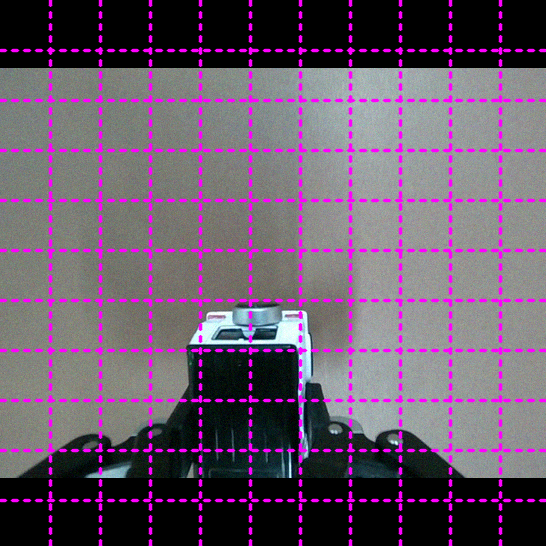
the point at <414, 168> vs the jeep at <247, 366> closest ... the jeep at <247, 366>
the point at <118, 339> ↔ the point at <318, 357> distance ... 107 millimetres
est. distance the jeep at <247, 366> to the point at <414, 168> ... 125 millimetres
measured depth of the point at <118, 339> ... 176 millimetres
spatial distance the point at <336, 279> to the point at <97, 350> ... 134 millimetres
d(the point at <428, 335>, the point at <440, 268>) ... 35 millimetres
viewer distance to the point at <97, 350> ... 177 millimetres
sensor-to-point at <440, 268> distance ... 168 millimetres
